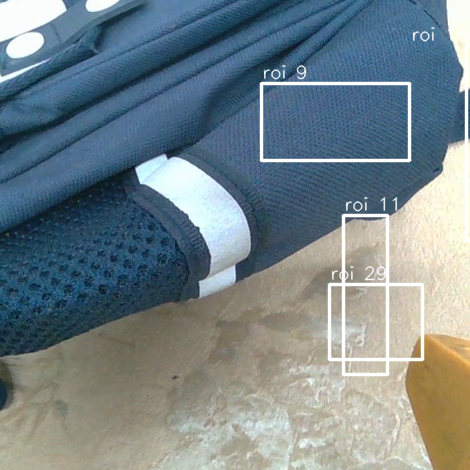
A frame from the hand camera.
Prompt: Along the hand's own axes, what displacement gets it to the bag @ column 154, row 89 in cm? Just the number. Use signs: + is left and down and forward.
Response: 0.8, -3.6, 7.4

